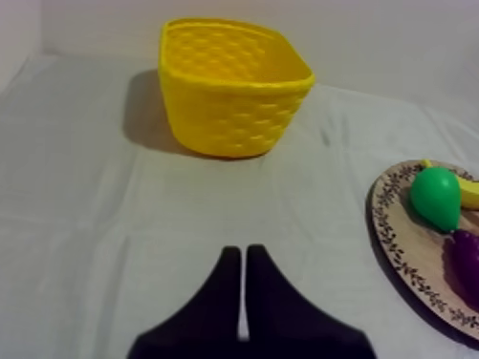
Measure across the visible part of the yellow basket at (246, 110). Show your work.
Real span ≈ 16.9 cm
Edges: (161, 85), (307, 92)
Apparent span = √((307 − 161)² + (92 − 85)²) = 146 px
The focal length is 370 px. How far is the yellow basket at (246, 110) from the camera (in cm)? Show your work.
Distance = focal length × real span ÷ apparent span = 370 × 16.9 ÷ 146 = 42.8 cm
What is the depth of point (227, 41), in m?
0.576
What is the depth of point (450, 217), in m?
0.406
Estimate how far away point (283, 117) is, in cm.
44.4
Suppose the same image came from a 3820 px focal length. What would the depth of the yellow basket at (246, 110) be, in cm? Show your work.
Distance = focal length × real span ÷ apparent span = 3820 × 16.9 ÷ 146 = 442.2 cm
